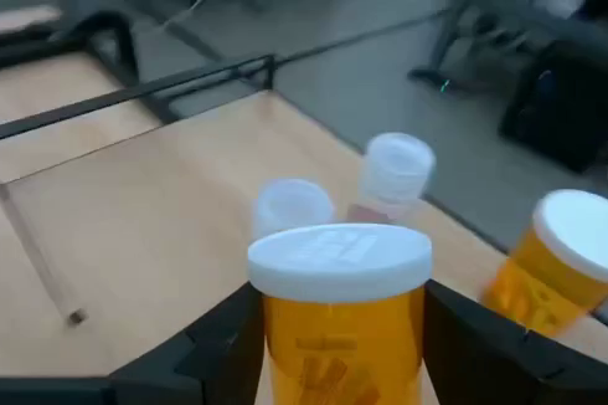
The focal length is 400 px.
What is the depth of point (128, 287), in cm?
19.0
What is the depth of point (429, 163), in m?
0.182
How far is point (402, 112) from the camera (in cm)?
220.6
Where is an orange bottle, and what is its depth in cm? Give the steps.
Pixel: (338, 326)
Opposite edges: (267, 334), (421, 334)
Apparent size = 421 - 267 = 154 px
True size ≈ 3.5 cm
Distance from the camera = focal length · true size / apparent size = 400 · 3.5 / 154 = 9.1 cm
